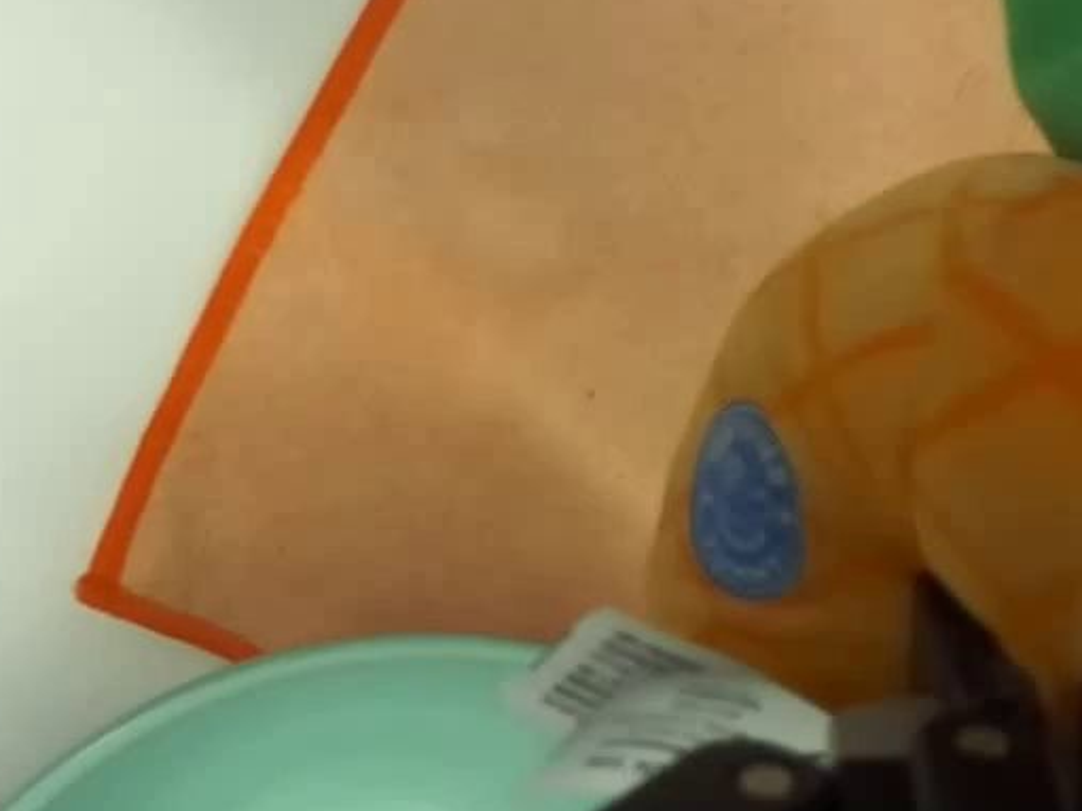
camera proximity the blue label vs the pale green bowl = The blue label
